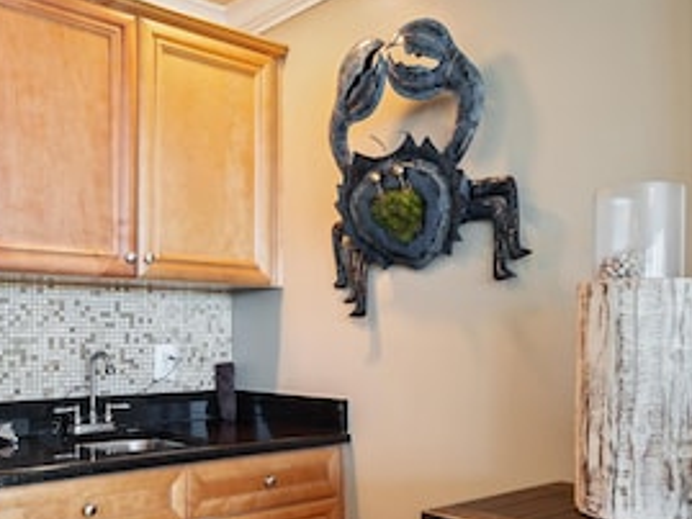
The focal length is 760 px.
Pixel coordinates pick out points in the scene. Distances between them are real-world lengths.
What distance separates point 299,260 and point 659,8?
1.34 metres

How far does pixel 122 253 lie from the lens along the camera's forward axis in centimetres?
228

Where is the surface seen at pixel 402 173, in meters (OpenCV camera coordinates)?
(0.16, -0.24, 2.25)

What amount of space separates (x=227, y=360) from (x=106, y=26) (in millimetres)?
1300

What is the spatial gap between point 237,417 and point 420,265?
1.05 metres

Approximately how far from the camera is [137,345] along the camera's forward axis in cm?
267

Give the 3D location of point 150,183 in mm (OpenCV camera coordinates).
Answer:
(-622, -234, 2368)

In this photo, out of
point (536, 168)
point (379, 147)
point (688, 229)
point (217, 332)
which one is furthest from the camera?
point (217, 332)

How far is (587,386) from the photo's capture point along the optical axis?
1.42 m

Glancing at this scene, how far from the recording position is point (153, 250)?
2356 mm

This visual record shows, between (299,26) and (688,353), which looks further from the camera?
(299,26)

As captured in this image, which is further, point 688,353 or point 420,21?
point 420,21

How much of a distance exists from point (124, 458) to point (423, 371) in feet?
2.91

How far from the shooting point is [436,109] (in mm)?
2259

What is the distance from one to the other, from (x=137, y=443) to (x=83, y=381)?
0.96ft

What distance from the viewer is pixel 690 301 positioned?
137cm

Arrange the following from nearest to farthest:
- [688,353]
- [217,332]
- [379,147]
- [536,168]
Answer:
[688,353] < [536,168] < [379,147] < [217,332]

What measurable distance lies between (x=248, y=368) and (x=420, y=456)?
0.91 metres

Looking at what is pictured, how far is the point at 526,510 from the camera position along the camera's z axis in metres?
1.44

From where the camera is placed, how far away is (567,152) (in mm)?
1939

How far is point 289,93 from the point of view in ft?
9.03

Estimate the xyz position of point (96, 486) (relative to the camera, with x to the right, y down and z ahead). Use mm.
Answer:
(-633, 576, 1826)

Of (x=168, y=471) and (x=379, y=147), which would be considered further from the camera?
(x=379, y=147)
